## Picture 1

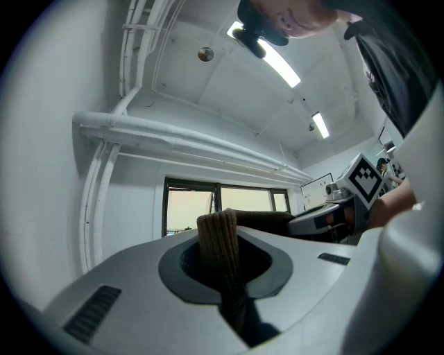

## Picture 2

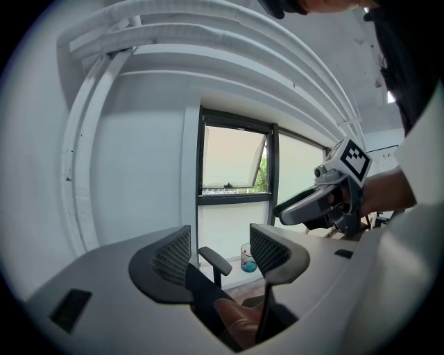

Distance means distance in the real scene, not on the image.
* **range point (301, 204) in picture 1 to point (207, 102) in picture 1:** 3.9 m
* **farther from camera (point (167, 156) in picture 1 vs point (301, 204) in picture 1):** point (301, 204) in picture 1
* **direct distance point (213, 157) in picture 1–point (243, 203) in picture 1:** 1.3 m
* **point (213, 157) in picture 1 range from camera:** 1.4 m
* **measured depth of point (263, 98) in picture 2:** 0.8 m
